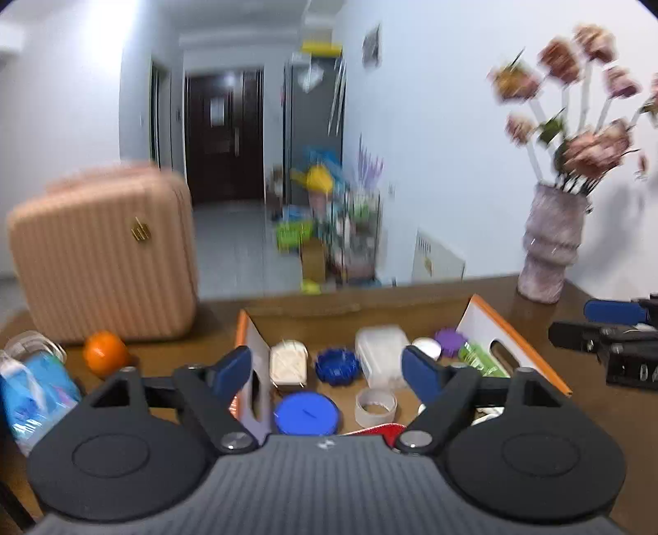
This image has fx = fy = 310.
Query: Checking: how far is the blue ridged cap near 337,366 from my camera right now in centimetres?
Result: 36.3 cm.
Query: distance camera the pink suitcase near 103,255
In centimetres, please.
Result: 32.7 cm.
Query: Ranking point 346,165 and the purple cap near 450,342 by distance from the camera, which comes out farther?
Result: Point 346,165.
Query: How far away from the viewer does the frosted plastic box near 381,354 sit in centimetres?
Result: 35.5 cm.
